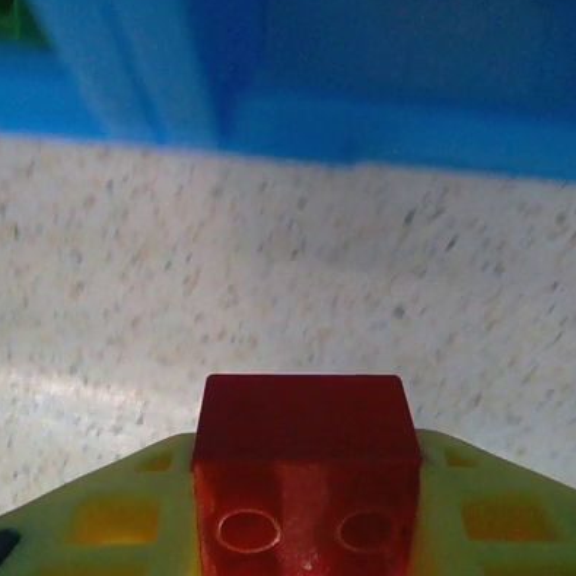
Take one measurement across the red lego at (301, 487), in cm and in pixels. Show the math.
True size ≈ 2.9 cm
Edges: (196, 487), (417, 487)
Apparent size = 417 − 196 = 221 px
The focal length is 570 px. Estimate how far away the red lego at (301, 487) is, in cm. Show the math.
Distance from the camera = focal length × true size / apparent size = 570 × 2.9 / 221 = 7.5 cm
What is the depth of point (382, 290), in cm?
19.0
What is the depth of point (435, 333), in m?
0.192
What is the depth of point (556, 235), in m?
0.183
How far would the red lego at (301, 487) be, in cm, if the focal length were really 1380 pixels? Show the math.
Distance from the camera = focal length × true size / apparent size = 1380 × 2.9 / 221 = 18.1 cm
